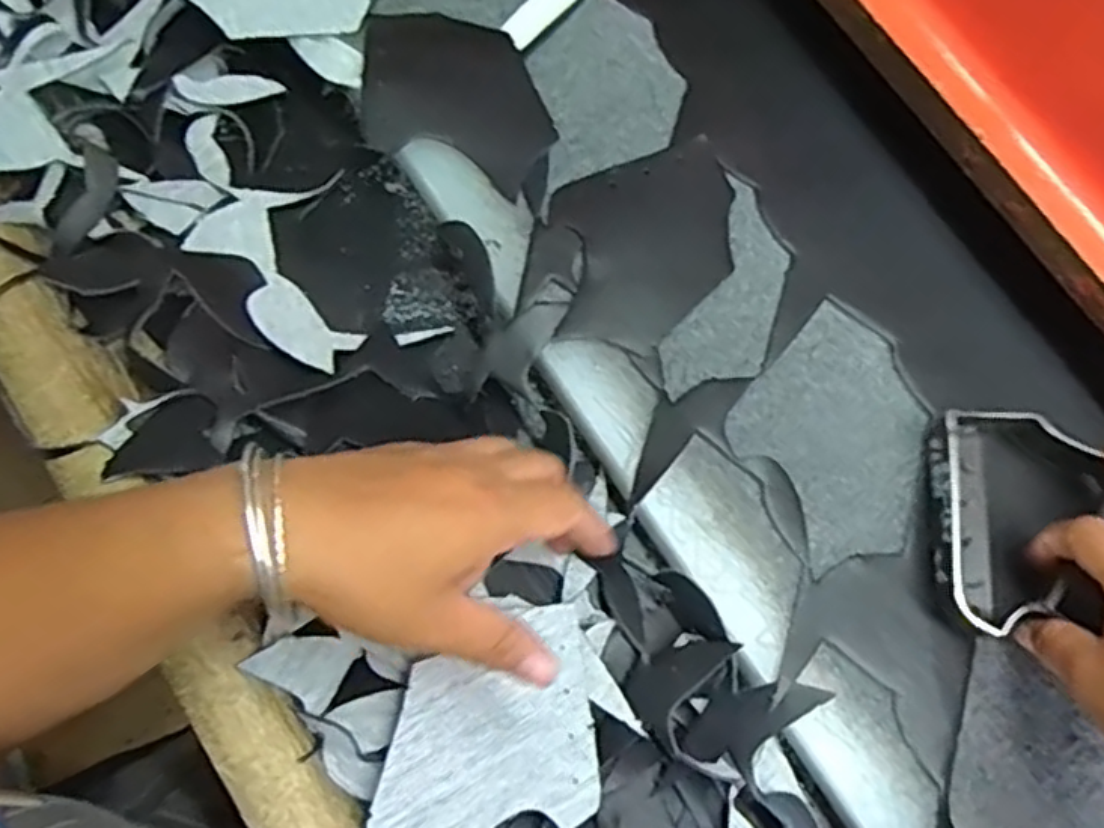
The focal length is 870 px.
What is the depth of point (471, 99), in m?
0.486
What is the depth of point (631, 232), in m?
0.481
